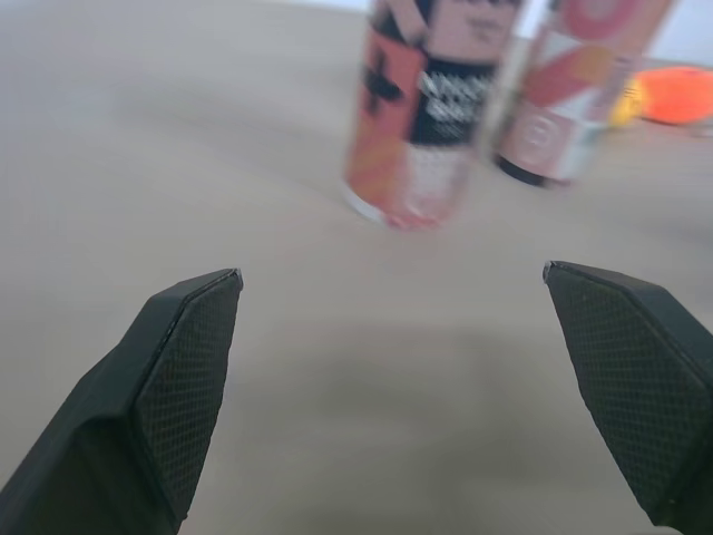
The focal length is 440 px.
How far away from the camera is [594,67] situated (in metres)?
0.249

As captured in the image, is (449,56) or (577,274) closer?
(577,274)

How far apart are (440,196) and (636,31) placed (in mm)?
145

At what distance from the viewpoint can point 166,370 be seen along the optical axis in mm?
64

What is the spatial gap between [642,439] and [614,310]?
0.021 m

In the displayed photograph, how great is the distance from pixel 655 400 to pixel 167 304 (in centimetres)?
7.9

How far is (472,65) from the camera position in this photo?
7.24 inches

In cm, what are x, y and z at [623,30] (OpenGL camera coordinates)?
(14.6, 13.0, -23.8)

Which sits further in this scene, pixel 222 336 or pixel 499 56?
pixel 499 56

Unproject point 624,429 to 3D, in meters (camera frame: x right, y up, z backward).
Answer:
(0.045, -0.028, -0.073)

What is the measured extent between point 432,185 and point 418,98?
0.154 ft

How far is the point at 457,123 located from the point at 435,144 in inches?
0.54

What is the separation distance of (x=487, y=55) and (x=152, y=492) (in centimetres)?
19.1

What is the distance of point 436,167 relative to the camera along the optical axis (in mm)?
216

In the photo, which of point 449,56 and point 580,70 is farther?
point 580,70

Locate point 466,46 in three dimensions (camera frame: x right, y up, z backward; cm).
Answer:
(4.5, 9.2, -18.2)

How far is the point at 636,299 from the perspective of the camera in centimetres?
7.2

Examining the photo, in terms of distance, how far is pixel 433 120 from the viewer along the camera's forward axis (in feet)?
0.652

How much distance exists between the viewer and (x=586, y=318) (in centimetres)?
8.6

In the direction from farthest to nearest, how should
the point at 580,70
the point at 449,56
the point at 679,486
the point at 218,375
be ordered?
the point at 580,70
the point at 449,56
the point at 218,375
the point at 679,486

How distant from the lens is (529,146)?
0.916ft

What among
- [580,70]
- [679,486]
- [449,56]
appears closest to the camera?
[679,486]

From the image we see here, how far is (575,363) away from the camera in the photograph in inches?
3.58
